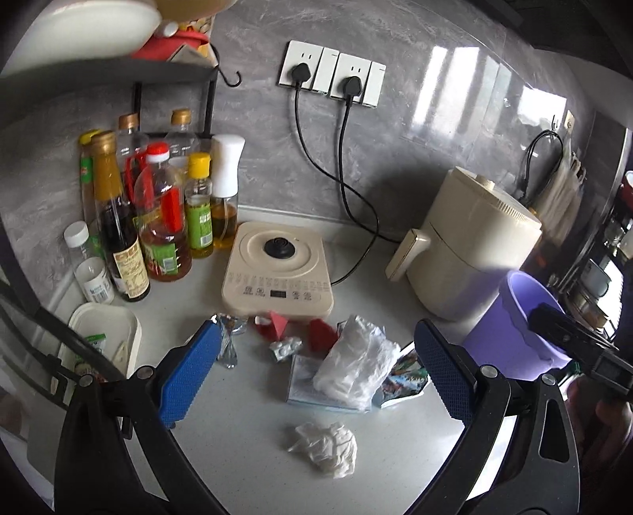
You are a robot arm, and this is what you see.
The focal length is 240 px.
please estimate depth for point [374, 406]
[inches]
10.7 in

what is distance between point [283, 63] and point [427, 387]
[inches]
22.5 in

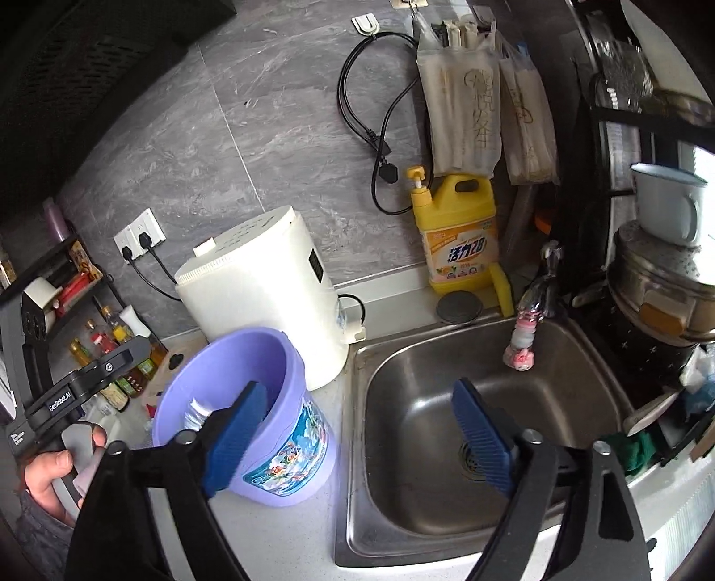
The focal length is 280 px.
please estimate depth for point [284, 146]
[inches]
16.4 in

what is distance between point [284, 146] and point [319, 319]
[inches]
12.3 in

